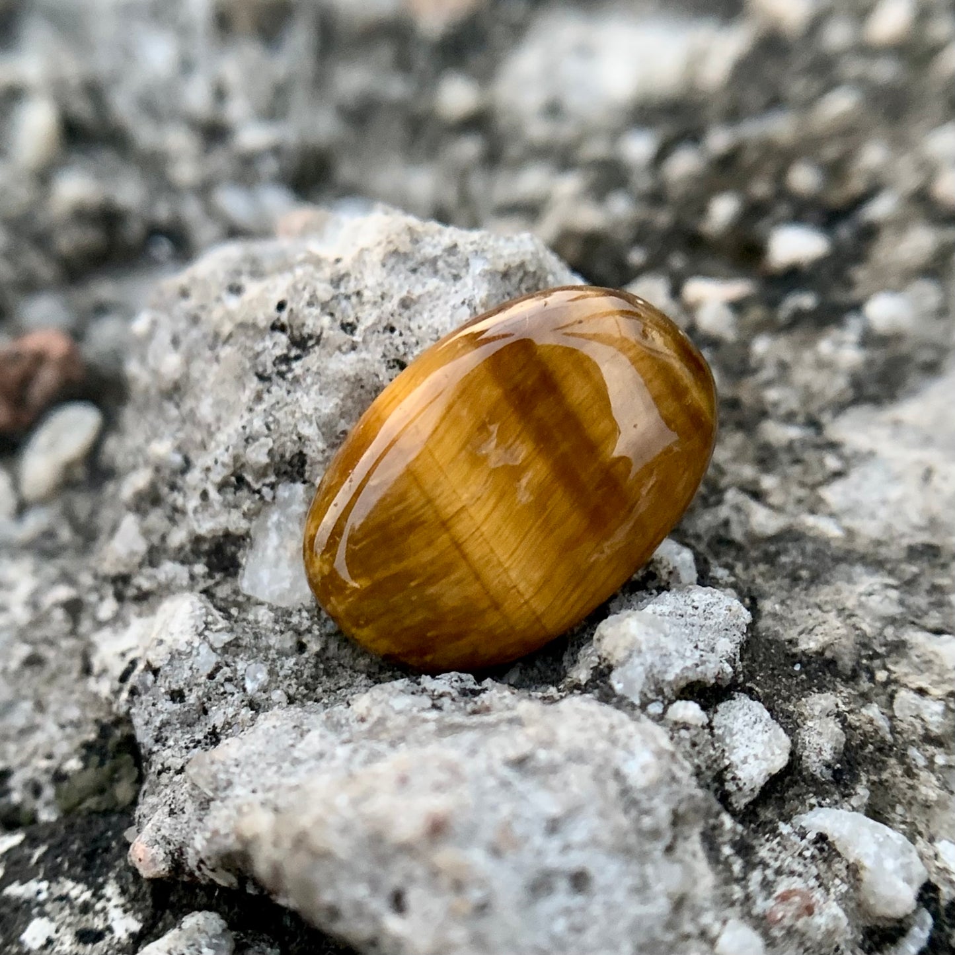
Depth to the tiger's eye stone @ (510,478), please.
Depth: 60 mm.
Would you say the spot at pixel (26,540) or the spot at pixel (372,807) is farther from the camera?
Looks like the spot at pixel (26,540).
What's the camera's distance to the gray concrete rock @ (669,643)?
The gray concrete rock @ (669,643) sits about 60 mm away.
Depth estimate for the small white pebble @ (872,858), please.
The small white pebble @ (872,858) sits about 56 mm away.
